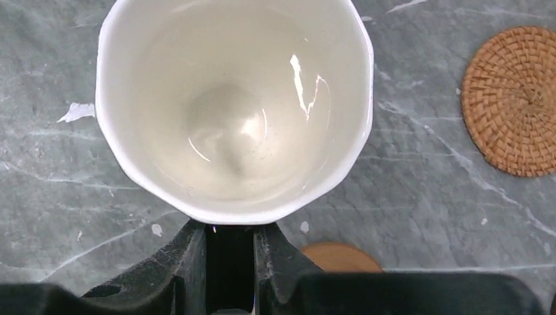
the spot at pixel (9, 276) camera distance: 21.8 centimeters.
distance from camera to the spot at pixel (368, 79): 12.1 centimeters.
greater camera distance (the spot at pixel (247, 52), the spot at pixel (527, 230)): The spot at pixel (527, 230).
